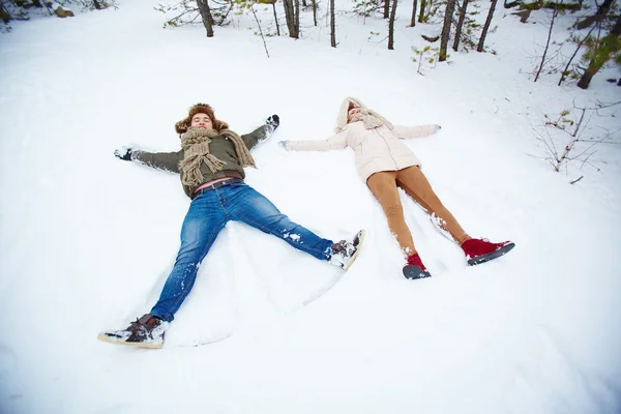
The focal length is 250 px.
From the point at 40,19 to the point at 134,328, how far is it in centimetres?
1086

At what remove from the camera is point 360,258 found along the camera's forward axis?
2.12 meters

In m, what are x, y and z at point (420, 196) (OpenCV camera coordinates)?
(1.10, -0.11, 2.46)

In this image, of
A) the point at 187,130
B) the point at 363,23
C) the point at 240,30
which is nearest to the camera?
the point at 187,130

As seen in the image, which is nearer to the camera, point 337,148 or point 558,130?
point 337,148

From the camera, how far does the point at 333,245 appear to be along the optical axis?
2.06 meters

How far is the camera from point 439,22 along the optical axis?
9.10 meters

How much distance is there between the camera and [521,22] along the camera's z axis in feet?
35.1

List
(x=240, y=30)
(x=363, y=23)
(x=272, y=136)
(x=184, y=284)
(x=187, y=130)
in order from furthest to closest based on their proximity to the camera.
(x=363, y=23), (x=240, y=30), (x=272, y=136), (x=187, y=130), (x=184, y=284)

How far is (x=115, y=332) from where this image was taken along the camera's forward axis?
5.40ft

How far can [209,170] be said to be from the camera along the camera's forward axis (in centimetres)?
251

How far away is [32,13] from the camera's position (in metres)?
7.64

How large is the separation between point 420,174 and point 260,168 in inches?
73.0

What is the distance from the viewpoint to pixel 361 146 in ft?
9.39

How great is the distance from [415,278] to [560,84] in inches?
271

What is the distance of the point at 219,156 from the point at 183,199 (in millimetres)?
632

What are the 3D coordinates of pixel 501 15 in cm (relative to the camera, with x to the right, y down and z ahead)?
(895, -900, 1153)

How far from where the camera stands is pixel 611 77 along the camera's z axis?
600cm

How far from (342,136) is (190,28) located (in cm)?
636

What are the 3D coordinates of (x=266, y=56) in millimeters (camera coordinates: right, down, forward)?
(-969, -3316, 5418)

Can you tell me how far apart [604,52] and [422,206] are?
3757mm

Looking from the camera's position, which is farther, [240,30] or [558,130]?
[240,30]

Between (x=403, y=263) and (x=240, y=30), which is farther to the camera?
(x=240, y=30)
